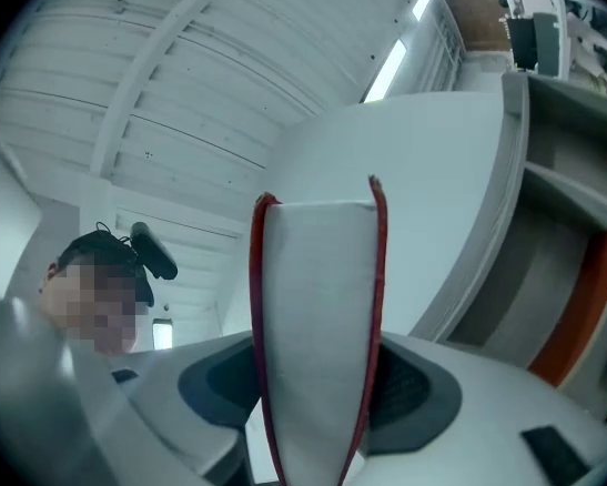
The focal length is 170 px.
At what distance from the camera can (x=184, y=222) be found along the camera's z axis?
1.270 m

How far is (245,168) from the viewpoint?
133.1 cm

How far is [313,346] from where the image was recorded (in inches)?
2.66

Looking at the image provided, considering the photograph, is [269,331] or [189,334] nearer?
[269,331]

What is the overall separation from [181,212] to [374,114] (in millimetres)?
1300

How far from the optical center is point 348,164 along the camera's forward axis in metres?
0.597

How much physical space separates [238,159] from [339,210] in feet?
4.891

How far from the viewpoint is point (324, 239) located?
68 mm

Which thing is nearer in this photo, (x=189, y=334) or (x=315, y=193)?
(x=315, y=193)

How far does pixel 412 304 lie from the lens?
1.100ft

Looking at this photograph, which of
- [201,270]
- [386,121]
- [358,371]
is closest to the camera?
[358,371]

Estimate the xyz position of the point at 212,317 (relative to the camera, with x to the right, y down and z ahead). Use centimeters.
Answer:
(-104.0, 84.3, 172.4)

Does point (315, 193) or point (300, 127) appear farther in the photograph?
point (300, 127)

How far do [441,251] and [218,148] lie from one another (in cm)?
151.8

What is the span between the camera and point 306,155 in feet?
2.821

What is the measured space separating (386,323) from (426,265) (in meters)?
0.176

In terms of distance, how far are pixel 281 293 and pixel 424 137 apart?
57.4 cm

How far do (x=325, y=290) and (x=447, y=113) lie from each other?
2.021ft

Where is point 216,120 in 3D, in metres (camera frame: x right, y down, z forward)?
(-0.684, -0.933, 1.064)

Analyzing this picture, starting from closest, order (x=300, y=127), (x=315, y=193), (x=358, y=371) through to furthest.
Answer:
(x=358, y=371) → (x=315, y=193) → (x=300, y=127)

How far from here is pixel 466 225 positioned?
0.270 meters

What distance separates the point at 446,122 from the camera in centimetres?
31.5

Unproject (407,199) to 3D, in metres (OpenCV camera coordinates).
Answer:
(0.279, -0.119, 0.395)
